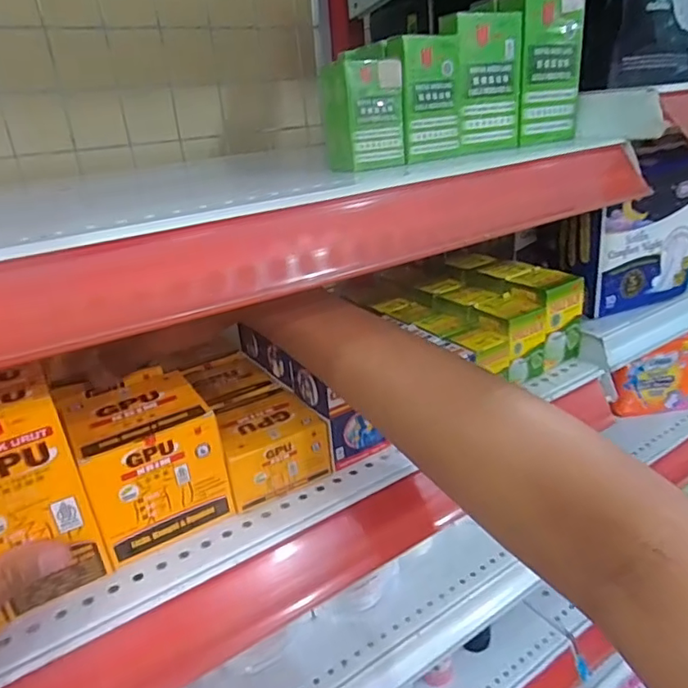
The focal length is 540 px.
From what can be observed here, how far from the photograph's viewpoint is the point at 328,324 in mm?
275

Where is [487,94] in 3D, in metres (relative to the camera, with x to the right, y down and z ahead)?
(0.095, -0.165, 0.358)

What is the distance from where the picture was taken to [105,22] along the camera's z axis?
49.0 cm

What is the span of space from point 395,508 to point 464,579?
190 mm

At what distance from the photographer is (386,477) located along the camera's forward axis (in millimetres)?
342

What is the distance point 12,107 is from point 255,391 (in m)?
0.345

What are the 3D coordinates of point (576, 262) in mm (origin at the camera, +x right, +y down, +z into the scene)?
(206, -72, 479)

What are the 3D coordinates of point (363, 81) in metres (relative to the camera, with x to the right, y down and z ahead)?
(0.011, -0.152, 0.313)

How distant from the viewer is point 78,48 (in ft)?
1.584

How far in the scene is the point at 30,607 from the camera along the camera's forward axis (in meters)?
0.269

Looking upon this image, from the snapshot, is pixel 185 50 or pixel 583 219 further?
pixel 185 50

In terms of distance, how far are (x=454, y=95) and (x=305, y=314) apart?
18.2 cm

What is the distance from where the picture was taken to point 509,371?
424 millimetres

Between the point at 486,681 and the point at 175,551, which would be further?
the point at 486,681

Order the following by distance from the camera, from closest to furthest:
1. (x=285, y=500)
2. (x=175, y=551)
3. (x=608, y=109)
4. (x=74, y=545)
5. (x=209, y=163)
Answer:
(x=74, y=545) → (x=175, y=551) → (x=285, y=500) → (x=608, y=109) → (x=209, y=163)

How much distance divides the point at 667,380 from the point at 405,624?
426mm

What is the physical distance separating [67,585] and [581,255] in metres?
0.446

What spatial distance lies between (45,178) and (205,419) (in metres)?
0.354

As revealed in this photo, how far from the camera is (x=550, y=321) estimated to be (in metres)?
0.437

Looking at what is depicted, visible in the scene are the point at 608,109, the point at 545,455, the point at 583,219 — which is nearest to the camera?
the point at 545,455

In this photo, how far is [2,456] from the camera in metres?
0.239

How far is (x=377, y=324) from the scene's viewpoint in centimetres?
28.5

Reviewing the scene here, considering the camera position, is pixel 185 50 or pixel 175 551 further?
pixel 185 50
